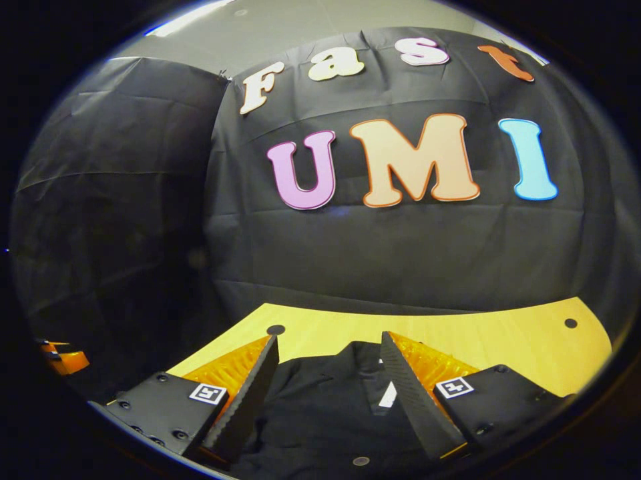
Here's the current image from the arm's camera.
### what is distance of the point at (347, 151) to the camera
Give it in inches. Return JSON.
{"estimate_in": 26.8}

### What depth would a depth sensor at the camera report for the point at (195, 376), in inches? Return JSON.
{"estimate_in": 3.0}

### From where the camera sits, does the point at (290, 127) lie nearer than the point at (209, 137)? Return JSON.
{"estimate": true}

